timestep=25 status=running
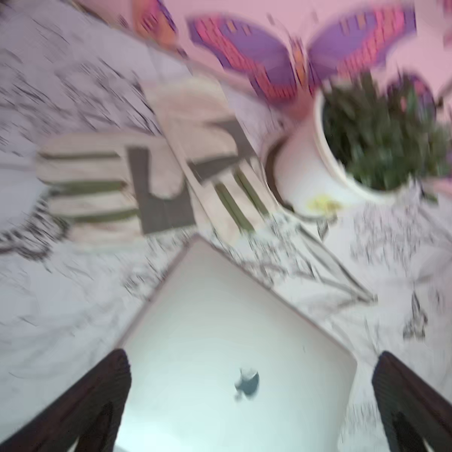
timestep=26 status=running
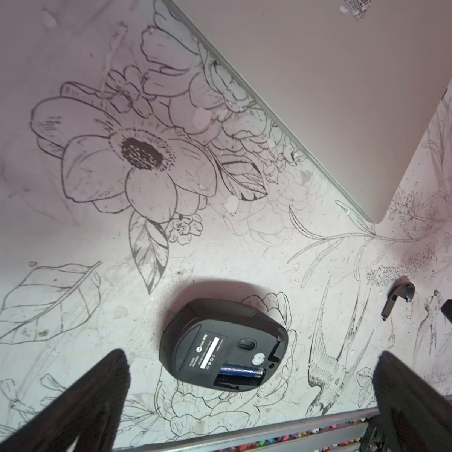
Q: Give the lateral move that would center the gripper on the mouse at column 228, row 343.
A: 0.017 m to the left.
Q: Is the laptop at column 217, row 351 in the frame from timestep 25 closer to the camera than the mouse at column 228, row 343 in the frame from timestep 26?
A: No.
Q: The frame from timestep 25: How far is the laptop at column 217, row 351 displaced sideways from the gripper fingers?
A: 0.045 m to the left.
